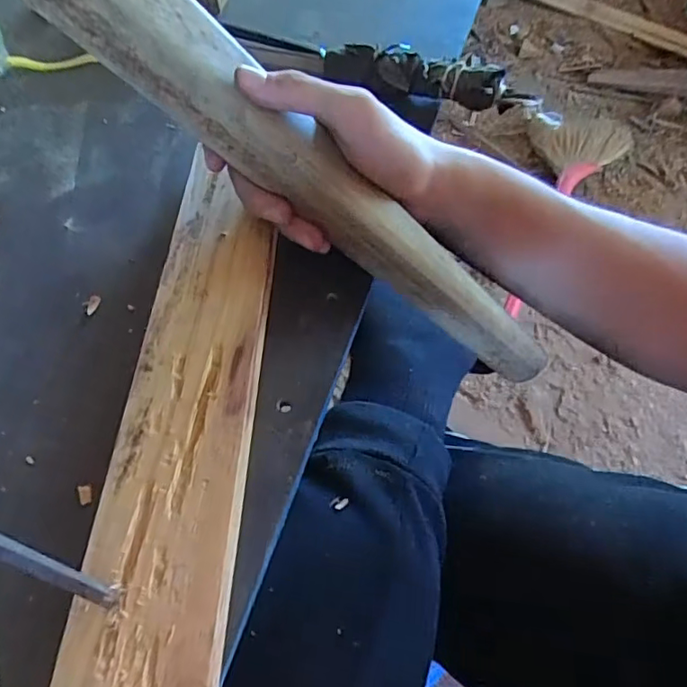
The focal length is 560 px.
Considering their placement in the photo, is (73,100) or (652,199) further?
(652,199)

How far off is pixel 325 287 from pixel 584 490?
10.61 inches

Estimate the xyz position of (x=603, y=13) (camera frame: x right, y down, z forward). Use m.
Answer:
(0.762, -0.974, 1.633)

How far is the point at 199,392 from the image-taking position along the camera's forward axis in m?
0.262

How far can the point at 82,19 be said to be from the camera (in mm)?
240

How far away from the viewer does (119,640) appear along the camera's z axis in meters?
0.213

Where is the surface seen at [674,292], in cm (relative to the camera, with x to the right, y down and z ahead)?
(20.1, -3.3, 35.7)

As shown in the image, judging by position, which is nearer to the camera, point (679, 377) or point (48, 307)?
point (48, 307)

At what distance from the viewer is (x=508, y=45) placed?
1683 mm

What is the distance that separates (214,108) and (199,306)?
10.0 cm

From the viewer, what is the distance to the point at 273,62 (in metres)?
0.422

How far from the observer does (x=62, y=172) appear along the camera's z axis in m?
0.370

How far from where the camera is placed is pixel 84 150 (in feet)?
1.239

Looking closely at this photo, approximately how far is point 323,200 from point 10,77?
0.334m

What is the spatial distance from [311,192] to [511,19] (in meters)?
1.729

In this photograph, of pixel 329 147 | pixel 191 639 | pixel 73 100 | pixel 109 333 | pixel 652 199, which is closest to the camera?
pixel 191 639

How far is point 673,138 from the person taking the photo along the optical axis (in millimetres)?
1432

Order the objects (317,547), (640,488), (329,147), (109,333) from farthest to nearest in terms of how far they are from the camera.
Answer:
(640,488), (317,547), (109,333), (329,147)

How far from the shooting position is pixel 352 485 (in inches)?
15.22

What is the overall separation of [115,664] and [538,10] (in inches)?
77.14

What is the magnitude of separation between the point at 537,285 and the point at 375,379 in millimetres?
158

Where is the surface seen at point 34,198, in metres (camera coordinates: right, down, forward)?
(-0.212, -0.100, 0.358)

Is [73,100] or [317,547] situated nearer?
[317,547]
